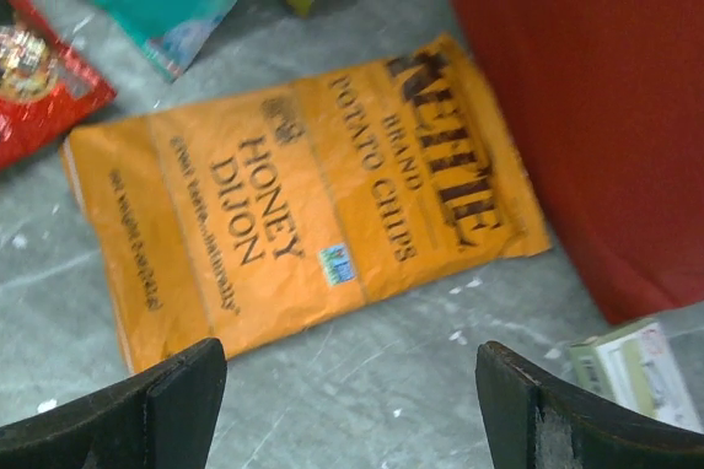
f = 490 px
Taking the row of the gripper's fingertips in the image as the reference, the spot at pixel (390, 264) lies above it.
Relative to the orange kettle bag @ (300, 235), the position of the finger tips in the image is lower.
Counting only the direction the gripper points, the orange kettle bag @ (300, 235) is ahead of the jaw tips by 142 mm.
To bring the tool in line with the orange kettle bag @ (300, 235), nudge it left.
